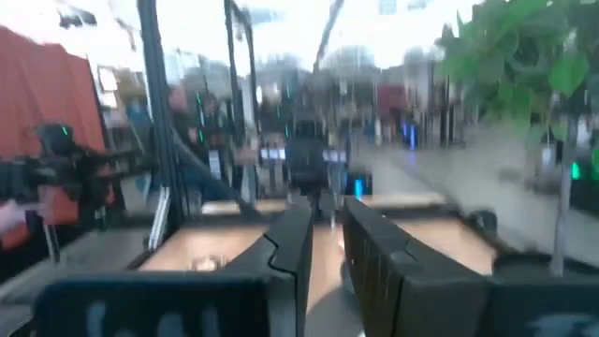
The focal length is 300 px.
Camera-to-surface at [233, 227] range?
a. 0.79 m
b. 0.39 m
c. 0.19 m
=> a
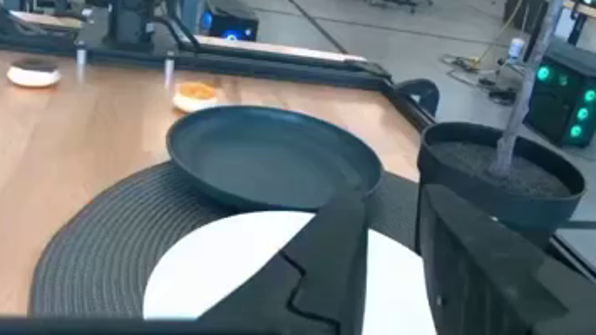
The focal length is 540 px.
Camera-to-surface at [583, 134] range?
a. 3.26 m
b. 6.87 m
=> a
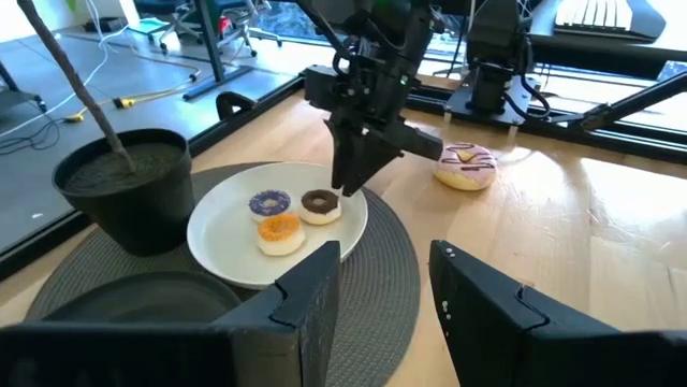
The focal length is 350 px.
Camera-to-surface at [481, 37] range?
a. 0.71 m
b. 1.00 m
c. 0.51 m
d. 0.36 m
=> c
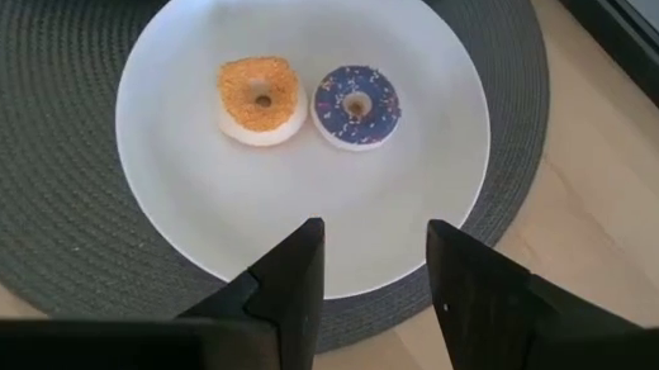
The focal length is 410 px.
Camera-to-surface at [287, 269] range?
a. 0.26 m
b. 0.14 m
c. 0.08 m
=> c
